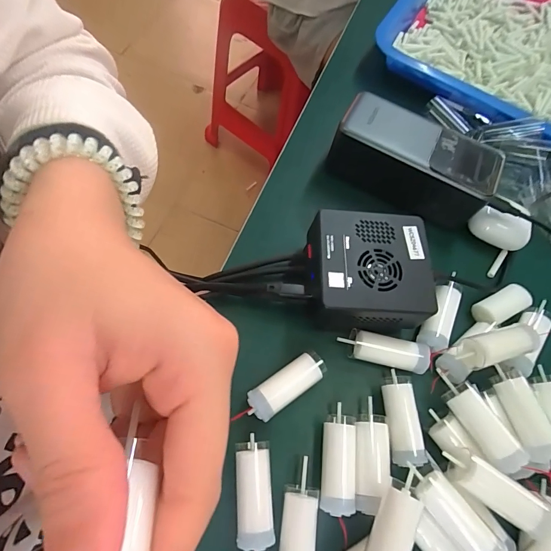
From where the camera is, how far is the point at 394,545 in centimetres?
18.1

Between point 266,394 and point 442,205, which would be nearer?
point 266,394

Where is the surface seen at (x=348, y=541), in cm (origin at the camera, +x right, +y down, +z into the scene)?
(4.2, 15.4, 20.7)

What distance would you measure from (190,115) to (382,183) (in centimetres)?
130.3

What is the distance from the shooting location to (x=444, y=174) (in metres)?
0.273

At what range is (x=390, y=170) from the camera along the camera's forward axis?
28.5 cm

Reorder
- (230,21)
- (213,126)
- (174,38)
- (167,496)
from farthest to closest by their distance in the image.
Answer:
(174,38) > (213,126) > (230,21) > (167,496)

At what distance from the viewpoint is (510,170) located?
332 mm

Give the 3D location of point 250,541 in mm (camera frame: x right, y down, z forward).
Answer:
(-13, 144, 194)

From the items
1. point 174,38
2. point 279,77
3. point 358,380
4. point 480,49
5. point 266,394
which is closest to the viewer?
point 266,394

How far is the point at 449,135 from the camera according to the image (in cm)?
28.5

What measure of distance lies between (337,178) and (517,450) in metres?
0.231

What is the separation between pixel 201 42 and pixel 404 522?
162.6cm

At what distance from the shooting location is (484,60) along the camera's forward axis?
38.9 centimetres

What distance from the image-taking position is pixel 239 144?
1.153 meters

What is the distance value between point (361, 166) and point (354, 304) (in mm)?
131

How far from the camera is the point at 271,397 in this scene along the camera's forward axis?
0.224m

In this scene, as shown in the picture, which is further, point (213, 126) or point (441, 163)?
point (213, 126)

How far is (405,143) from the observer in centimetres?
27.8

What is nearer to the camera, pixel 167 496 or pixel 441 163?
pixel 167 496

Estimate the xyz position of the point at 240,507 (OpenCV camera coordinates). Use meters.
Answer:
(-0.020, 0.130, 0.202)

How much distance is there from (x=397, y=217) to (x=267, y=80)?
1299 millimetres

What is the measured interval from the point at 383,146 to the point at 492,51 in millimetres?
240
